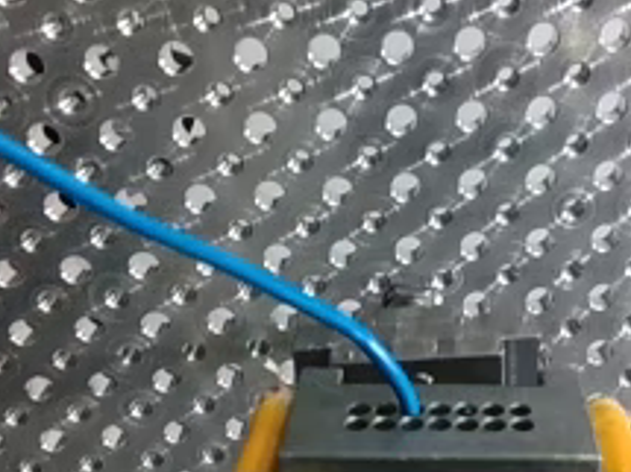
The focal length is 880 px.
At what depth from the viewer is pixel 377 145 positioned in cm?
25.6

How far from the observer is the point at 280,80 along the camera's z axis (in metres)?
0.251

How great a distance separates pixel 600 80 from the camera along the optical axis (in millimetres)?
243

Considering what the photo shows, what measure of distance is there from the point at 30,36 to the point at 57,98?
1.7 centimetres

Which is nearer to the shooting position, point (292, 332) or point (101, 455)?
point (292, 332)

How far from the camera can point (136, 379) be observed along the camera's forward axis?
290 mm

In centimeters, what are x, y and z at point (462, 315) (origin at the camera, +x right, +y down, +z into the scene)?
(4.6, 2.5, 27.3)

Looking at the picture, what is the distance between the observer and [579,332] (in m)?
0.272

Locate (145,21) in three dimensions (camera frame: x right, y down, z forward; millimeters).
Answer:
(-45, -57, 248)

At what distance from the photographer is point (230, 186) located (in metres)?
0.264

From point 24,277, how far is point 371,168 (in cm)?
10.9

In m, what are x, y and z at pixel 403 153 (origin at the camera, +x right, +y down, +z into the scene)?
(0.025, -0.024, 0.256)

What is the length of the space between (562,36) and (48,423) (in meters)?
0.201

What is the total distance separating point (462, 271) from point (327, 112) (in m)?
0.063

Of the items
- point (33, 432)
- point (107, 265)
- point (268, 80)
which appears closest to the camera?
point (268, 80)

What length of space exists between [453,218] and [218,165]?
0.230 feet

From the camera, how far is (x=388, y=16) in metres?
0.242

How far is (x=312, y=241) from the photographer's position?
26.8 centimetres

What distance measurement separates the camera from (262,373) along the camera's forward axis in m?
0.286

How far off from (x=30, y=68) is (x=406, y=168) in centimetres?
10.6

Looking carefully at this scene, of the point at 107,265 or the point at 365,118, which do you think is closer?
the point at 365,118

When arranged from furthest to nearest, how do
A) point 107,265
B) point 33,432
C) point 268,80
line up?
point 33,432 → point 107,265 → point 268,80

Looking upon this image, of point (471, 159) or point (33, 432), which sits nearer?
point (471, 159)
